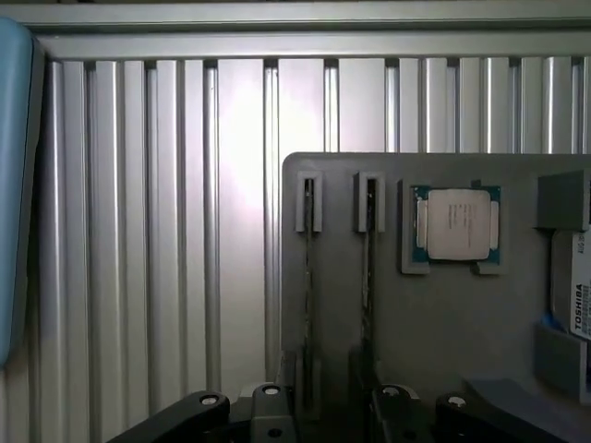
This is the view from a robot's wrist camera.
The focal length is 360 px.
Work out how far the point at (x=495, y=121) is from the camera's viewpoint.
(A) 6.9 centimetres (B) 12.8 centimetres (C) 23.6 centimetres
C
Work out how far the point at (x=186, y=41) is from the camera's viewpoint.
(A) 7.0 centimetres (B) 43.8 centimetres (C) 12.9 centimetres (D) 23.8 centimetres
D
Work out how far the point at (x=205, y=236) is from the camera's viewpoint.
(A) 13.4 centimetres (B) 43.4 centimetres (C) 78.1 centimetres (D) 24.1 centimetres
D
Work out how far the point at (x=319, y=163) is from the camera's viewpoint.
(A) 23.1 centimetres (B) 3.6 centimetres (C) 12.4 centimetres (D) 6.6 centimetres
A
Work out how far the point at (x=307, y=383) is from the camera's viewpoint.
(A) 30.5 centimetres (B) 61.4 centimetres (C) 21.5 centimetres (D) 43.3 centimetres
C
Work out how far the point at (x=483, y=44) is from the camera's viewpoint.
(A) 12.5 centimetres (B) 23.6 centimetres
B
